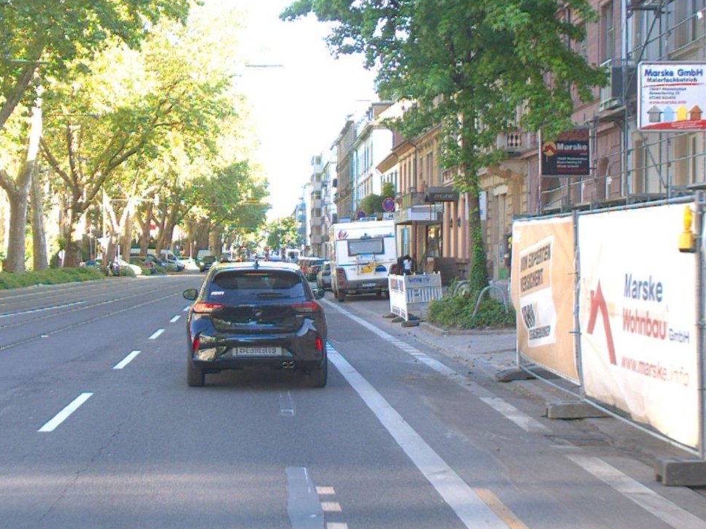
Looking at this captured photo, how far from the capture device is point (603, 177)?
32.5 meters

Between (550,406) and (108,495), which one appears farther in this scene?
(550,406)

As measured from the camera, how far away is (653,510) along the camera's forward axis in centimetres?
762

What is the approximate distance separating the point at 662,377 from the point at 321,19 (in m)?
17.3

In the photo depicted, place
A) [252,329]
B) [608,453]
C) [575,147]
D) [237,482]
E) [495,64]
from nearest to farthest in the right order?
1. [237,482]
2. [608,453]
3. [252,329]
4. [495,64]
5. [575,147]

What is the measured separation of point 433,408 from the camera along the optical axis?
41.5 feet

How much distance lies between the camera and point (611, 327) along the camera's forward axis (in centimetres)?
1116

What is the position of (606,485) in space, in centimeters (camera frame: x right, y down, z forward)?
(179, 148, 856)

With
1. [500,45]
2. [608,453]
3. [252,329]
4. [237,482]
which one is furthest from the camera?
[500,45]

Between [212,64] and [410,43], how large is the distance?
159 feet

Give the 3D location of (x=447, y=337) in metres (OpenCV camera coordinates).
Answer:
(1.83, 1.36, 23.46)

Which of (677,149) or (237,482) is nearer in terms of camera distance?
(237,482)

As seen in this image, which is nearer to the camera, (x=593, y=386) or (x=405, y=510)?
(x=405, y=510)

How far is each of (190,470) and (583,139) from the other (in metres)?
21.6

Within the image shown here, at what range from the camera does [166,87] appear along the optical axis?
72839 millimetres

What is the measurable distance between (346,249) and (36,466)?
35.2m

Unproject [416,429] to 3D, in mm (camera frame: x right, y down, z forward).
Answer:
(580, 1441, 10997)

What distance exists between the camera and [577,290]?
12443mm

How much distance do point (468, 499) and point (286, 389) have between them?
21.4 ft

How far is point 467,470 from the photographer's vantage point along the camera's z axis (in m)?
8.95

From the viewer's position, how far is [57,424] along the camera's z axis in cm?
1099

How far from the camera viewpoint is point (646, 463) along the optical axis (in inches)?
375

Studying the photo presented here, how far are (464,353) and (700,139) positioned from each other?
29.7ft
